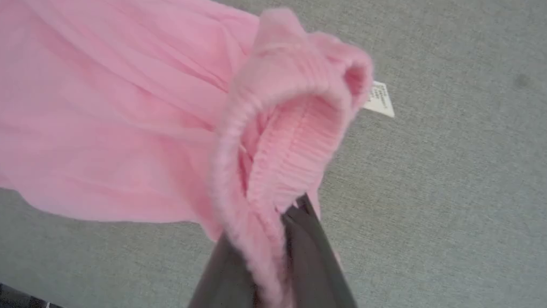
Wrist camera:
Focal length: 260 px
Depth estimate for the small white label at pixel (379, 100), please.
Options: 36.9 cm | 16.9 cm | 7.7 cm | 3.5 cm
16.9 cm

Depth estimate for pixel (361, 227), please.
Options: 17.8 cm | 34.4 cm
17.8 cm

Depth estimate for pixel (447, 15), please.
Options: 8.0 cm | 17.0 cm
17.0 cm

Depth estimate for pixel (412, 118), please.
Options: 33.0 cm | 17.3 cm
17.3 cm

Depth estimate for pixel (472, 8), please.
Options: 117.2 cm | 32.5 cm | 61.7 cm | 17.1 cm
17.1 cm

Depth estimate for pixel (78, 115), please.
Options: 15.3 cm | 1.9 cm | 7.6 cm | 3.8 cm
15.3 cm

